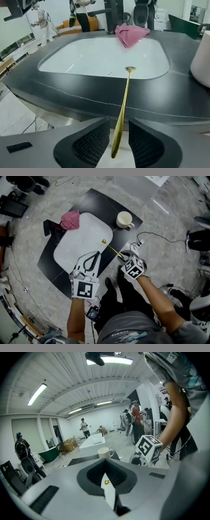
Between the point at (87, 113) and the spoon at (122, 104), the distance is 5.5 cm.
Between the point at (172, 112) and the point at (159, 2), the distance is 367.5 cm.
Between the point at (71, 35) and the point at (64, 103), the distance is 56.5 cm.
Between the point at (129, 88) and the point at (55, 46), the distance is 46.4 cm.
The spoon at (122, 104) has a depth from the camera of 13.3 cm.
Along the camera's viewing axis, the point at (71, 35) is 55.6 cm out.
